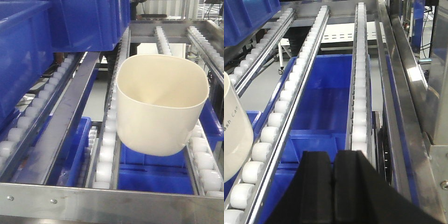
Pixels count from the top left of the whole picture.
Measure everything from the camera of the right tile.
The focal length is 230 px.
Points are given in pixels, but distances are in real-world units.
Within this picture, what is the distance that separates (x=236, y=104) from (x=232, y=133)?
3.8cm

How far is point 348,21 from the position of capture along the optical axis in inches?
35.64

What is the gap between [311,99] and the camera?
3.385 ft

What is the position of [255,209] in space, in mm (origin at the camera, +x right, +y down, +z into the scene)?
(-99, 120, 290)

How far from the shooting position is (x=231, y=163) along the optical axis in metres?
0.31

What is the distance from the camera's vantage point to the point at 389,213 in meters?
0.07

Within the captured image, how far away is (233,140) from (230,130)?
0.02 metres

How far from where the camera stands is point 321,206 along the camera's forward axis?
78 mm

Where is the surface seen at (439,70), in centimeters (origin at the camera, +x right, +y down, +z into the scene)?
(10.6, -4.2, 23.8)

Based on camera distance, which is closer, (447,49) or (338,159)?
(338,159)

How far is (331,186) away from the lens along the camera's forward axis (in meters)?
0.09

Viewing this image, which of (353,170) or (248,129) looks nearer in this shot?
(353,170)

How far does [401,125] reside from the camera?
0.33 meters

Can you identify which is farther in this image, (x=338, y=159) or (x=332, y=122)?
(x=332, y=122)

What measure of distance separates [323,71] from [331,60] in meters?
0.07

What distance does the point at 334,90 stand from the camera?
3.488 ft

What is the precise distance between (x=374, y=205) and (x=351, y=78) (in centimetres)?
43.6
